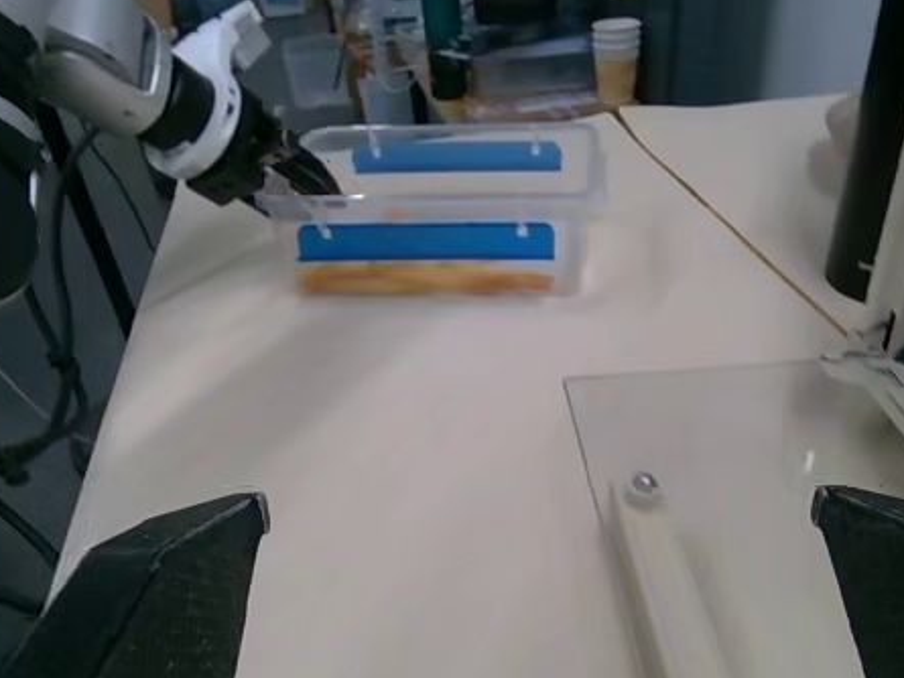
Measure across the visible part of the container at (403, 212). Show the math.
Real size ~ 18.7 cm
Edges: (269, 214), (596, 210)
Size in the image = sqrt((596 - 269)**2 + (214 - 210)**2) = 327 px
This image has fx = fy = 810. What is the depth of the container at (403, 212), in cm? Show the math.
Depth = focal length * real size / size in the image = 810 * 18.7 / 327 = 46.3 cm
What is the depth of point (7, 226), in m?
0.300
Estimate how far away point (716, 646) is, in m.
0.253
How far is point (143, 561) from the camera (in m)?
0.074
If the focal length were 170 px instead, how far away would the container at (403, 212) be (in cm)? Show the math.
Depth = focal length * real size / size in the image = 170 * 18.7 / 327 = 9.7 cm
